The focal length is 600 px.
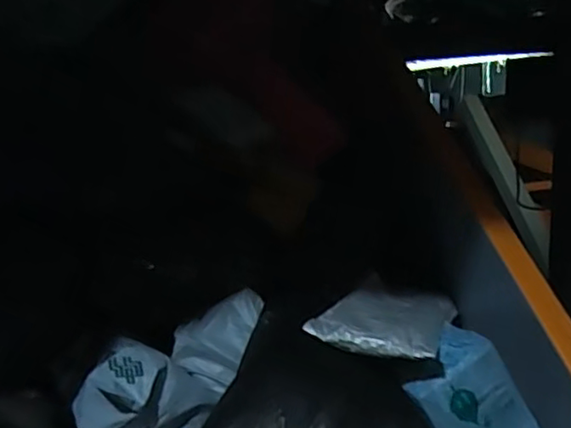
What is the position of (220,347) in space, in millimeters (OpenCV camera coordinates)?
(-75, 154, 687)

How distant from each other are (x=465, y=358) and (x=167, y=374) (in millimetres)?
321

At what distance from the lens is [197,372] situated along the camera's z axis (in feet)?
2.257

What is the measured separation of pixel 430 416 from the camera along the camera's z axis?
0.609m

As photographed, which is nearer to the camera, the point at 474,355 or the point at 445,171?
the point at 474,355

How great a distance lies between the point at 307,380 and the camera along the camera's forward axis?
600 millimetres

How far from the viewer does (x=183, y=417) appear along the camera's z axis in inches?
26.08

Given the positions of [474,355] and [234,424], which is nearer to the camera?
[234,424]

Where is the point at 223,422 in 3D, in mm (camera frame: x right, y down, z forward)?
(-57, 189, 542)

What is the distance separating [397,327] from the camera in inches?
25.35

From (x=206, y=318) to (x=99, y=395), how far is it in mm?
151

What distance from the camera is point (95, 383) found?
640mm

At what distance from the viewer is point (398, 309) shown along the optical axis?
73.1 cm

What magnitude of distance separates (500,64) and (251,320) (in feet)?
6.064

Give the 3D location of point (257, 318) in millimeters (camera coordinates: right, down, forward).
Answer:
(-33, 121, 698)

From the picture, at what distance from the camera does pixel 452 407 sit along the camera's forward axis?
61.3 cm

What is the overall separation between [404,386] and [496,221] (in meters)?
0.245

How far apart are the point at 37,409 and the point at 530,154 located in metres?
1.707

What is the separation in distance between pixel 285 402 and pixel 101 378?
208mm

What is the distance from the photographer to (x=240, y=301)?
71.3cm

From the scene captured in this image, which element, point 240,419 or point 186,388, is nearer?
point 240,419

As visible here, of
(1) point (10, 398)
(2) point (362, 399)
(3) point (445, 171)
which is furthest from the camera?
(3) point (445, 171)

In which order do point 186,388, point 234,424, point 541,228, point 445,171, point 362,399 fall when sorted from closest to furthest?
point 234,424 < point 362,399 < point 186,388 < point 445,171 < point 541,228
